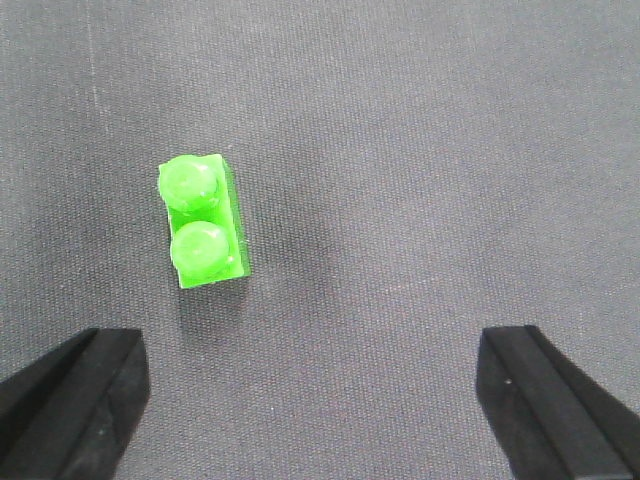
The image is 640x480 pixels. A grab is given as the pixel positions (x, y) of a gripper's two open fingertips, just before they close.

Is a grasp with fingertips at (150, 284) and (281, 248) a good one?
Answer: Yes

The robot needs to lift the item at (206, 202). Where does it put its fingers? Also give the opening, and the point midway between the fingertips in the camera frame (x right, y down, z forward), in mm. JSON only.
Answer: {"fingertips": [[153, 233], [258, 215]], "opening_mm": 52, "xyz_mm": [-50, 3, 244]}

